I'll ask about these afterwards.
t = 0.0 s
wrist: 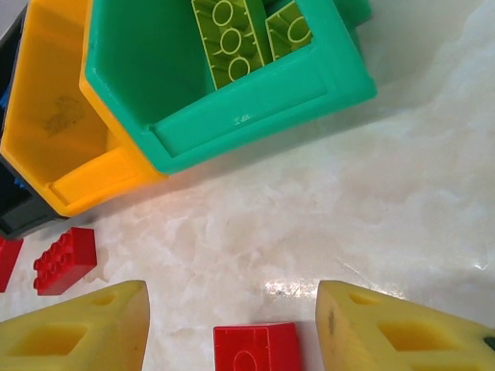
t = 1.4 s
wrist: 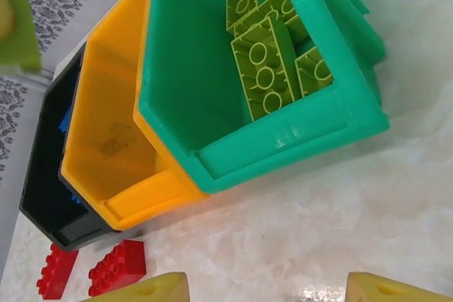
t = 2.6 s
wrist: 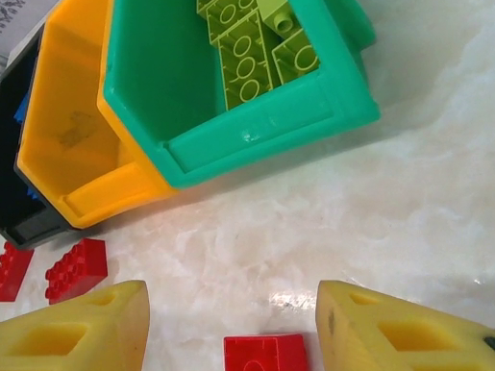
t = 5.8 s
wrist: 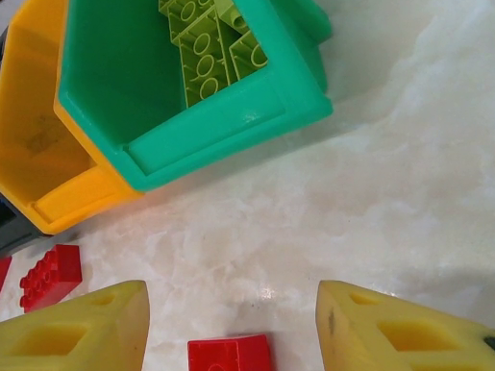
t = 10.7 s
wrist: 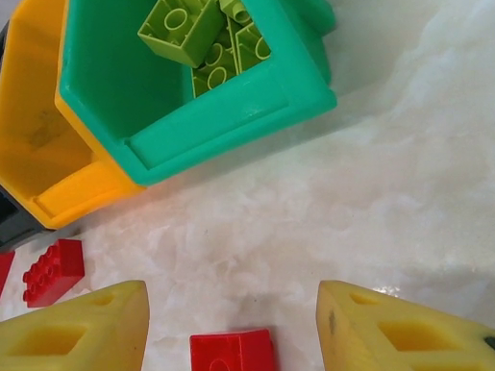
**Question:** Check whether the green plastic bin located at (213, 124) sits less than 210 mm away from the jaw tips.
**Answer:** yes

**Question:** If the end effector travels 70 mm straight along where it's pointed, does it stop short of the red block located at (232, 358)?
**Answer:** no

